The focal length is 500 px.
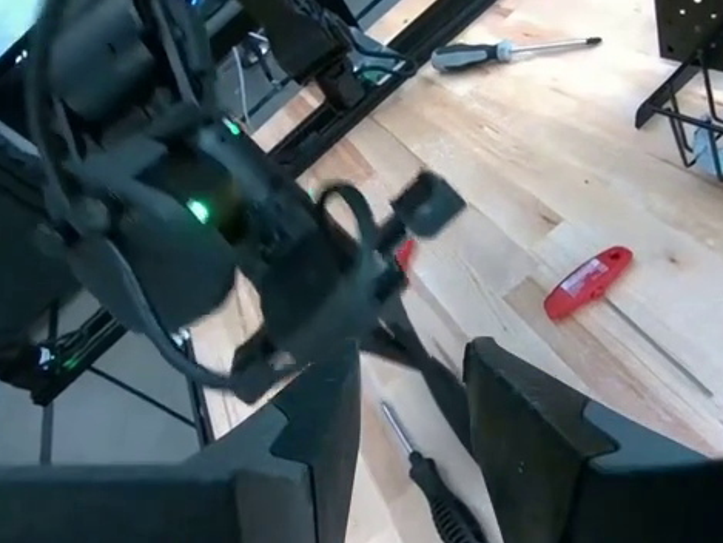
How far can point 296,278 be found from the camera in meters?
0.25

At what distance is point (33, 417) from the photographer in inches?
90.94

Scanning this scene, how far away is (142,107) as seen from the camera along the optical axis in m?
0.23

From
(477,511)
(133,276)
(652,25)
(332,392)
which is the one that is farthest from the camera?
(652,25)

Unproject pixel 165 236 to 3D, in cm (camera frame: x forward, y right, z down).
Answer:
(20.0, -7.9, -1.4)

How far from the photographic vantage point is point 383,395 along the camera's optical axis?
1.449 feet

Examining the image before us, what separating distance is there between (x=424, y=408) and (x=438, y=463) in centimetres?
4.7

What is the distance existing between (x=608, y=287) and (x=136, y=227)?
33.7cm

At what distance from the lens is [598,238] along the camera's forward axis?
40.9 cm

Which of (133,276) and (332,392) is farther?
(133,276)

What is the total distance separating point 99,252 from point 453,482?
0.29 metres

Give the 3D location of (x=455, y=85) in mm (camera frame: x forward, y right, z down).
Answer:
(612, 116, -229)

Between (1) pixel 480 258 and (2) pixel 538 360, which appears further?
(1) pixel 480 258

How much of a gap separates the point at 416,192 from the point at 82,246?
16.8 cm

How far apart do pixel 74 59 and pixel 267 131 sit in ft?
1.96

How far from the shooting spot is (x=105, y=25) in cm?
22.0

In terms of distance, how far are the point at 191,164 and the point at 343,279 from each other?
0.281 feet

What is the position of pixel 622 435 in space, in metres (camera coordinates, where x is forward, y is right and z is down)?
(0.063, 0.034, 0.021)

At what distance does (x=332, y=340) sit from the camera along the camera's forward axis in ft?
0.82

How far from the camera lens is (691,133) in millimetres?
411

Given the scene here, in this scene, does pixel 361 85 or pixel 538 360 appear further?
pixel 361 85

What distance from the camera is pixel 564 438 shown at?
6.2cm

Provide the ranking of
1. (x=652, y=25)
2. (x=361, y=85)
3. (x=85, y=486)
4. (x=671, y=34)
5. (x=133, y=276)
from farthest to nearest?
1. (x=361, y=85)
2. (x=652, y=25)
3. (x=671, y=34)
4. (x=133, y=276)
5. (x=85, y=486)
